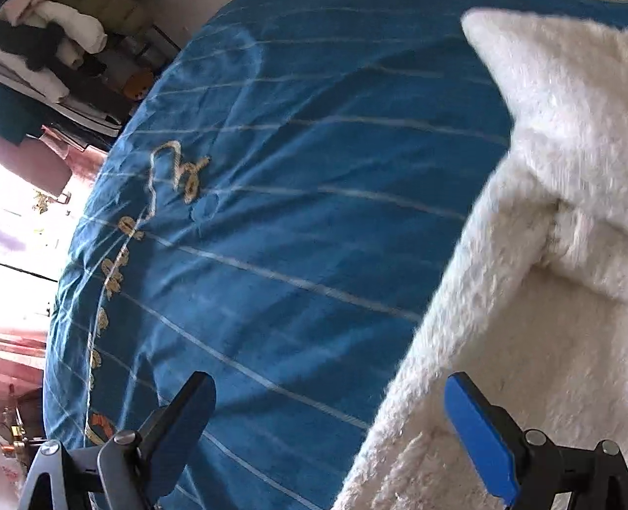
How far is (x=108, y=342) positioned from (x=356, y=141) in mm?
313

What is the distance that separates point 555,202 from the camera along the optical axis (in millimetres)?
116

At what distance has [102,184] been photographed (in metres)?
0.35

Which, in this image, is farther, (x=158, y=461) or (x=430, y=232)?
(x=430, y=232)

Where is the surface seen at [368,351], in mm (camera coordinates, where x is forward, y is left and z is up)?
(166, -31, -56)

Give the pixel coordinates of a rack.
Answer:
(87, 114)

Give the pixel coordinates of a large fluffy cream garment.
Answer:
(587, 269)

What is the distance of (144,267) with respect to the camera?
0.27 meters

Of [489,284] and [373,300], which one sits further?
[373,300]

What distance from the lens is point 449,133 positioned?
0.19 metres

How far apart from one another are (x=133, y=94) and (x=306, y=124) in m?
1.57

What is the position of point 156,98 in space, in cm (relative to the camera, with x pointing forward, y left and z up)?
(36.2, 23.6, 24.0)

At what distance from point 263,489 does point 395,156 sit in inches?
10.00

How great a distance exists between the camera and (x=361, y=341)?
0.17 meters

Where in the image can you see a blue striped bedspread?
[277,209]

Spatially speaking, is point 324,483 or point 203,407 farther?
point 324,483

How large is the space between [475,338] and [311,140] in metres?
0.18

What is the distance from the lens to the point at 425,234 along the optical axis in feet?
0.57

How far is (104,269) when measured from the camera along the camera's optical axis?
285 mm

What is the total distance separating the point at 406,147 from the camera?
0.643 feet
